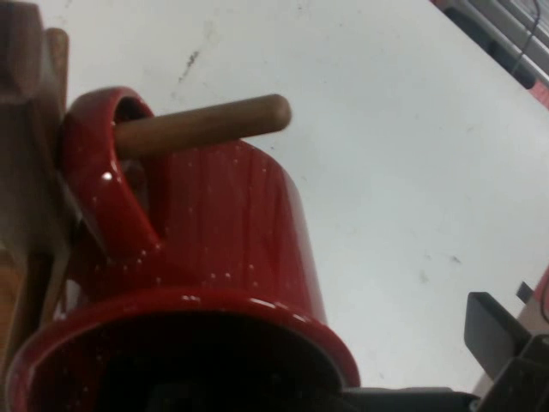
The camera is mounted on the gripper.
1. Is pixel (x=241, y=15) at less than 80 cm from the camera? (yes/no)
yes
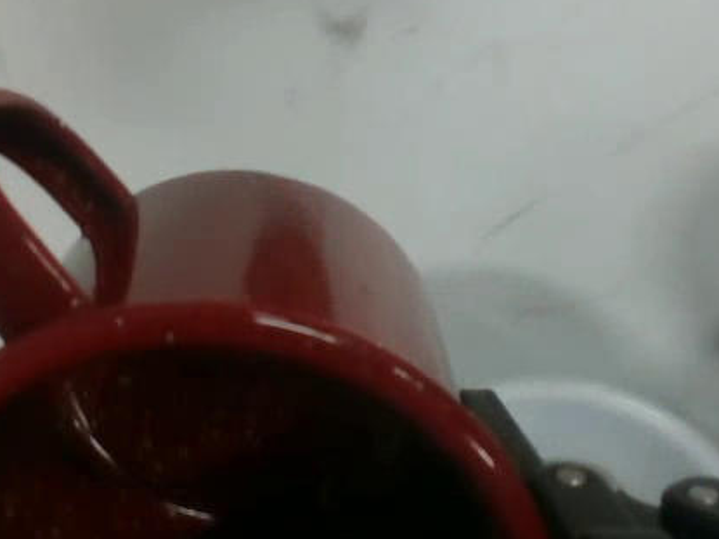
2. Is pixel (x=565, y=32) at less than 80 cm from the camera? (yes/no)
yes
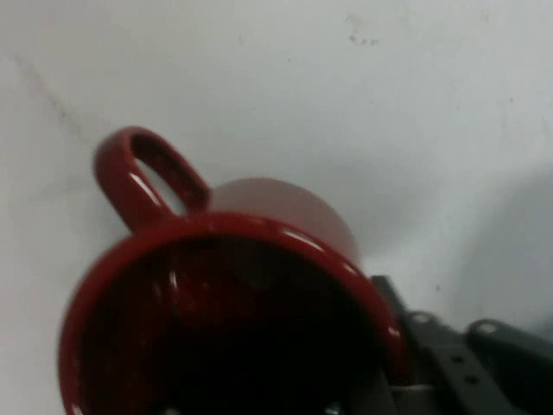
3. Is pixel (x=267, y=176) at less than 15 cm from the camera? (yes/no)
no
